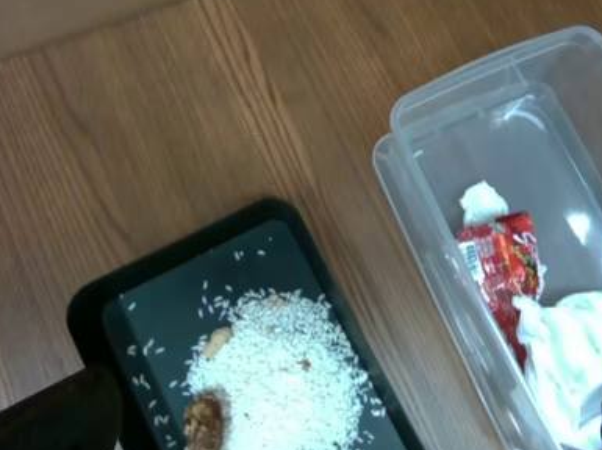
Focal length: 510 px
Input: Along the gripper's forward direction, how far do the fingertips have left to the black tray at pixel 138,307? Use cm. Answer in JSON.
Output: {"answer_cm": 25.9}
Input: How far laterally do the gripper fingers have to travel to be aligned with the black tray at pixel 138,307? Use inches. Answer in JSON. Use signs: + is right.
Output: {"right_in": -7.1}
